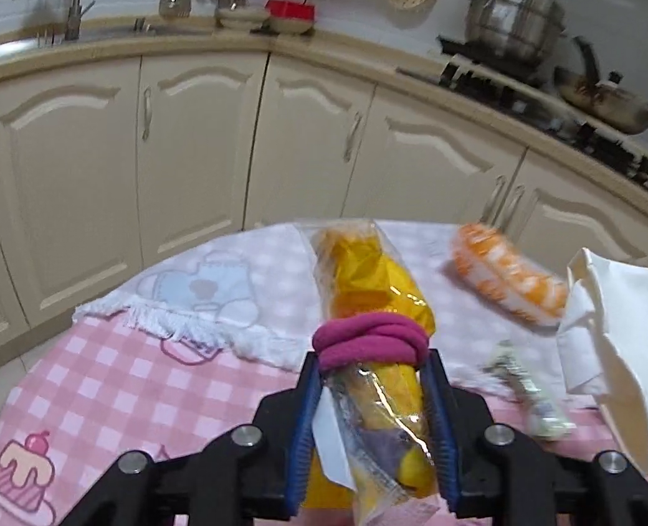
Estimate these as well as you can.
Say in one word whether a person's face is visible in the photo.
No

Of the two, the point at (584, 164) and the small silvery wrapper at (529, 392), which one is farther back?
The point at (584, 164).

I'd like to know which is nearer the camera: the pink checked table at (105, 398) or the point at (581, 292).
The point at (581, 292).

Which of the yellow snack bag at (376, 286) and the point at (245, 303) is at the greater distance from the camera?
The point at (245, 303).

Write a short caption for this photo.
Gripper holding a banded package in a kitchen

Say which is nearer to the lens: the point at (292, 136) or the point at (192, 299).
The point at (192, 299).

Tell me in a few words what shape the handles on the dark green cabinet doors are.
The cabinets are cream; their handles are curved bars

